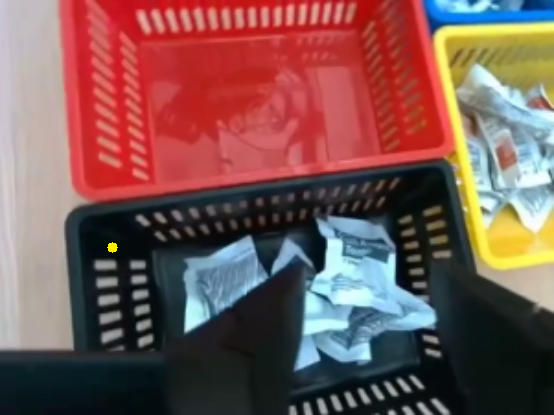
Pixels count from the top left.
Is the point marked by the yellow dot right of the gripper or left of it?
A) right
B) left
B)
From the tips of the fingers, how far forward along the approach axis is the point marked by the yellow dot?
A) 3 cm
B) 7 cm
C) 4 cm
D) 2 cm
C)
